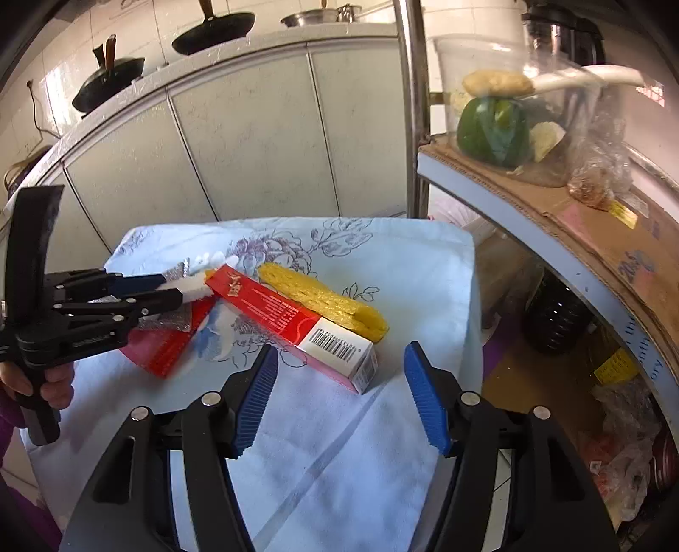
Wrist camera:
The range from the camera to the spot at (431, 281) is 7.2 inches.
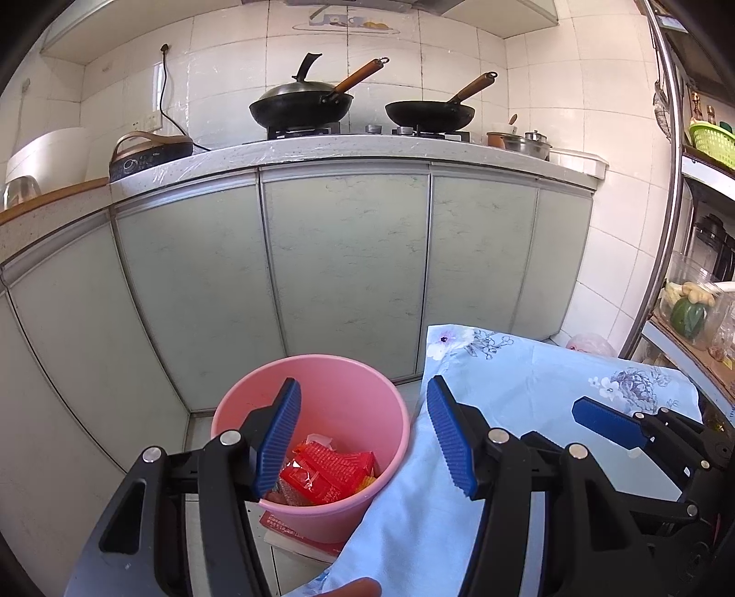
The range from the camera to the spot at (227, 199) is 20.2 inches.
